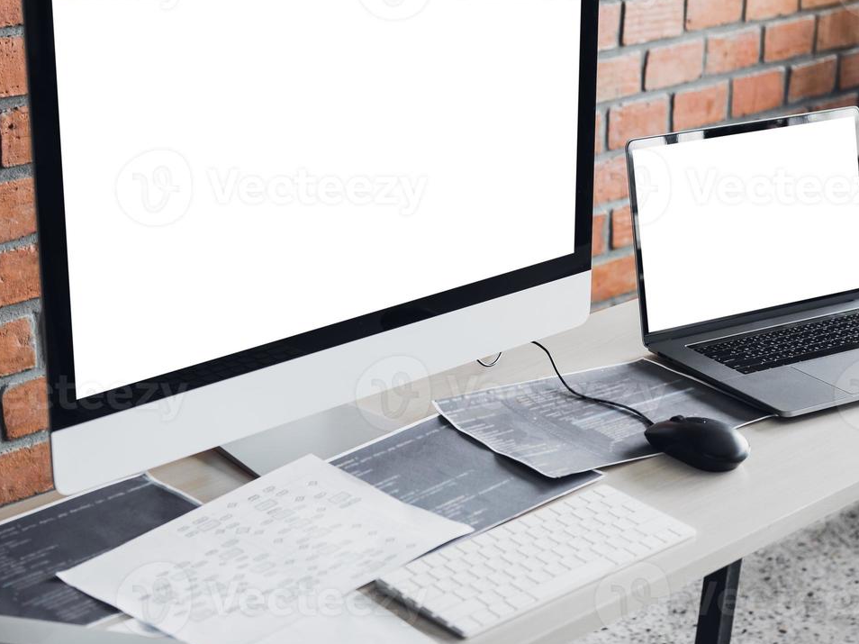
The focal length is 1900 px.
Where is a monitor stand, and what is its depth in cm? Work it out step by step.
Position in the image: (308, 438)
Opposite edges: (230, 457), (396, 422)
Apparent size = sqrt((396 - 230)**2 + (457 - 422)**2) = 170 px
Real size ~ 17.5 cm
Distance from the camera = focal length * real size / apparent size = 1900 * 17.5 / 170 = 195.6 cm
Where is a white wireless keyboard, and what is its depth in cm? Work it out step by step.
Position in the image: (531, 560)
Opposite edges: (383, 592), (682, 522)
Apparent size = sqrt((682 - 383)**2 + (592 - 522)**2) = 307 px
Real size ~ 27.9 cm
Distance from the camera = focal length * real size / apparent size = 1900 * 27.9 / 307 = 172.7 cm
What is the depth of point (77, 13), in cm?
164.1
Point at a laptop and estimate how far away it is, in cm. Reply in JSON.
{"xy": [777, 267], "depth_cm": 223.3}
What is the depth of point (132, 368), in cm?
171.8
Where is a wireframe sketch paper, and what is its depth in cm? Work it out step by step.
Position in the image: (585, 423)
Opposite edges: (447, 421), (757, 410)
Apparent size = sqrt((757 - 447)**2 + (421 - 410)**2) = 310 px
Real size ~ 32.7 cm
Distance from the camera = focal length * real size / apparent size = 1900 * 32.7 / 310 = 200.4 cm
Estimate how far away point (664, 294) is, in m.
2.16
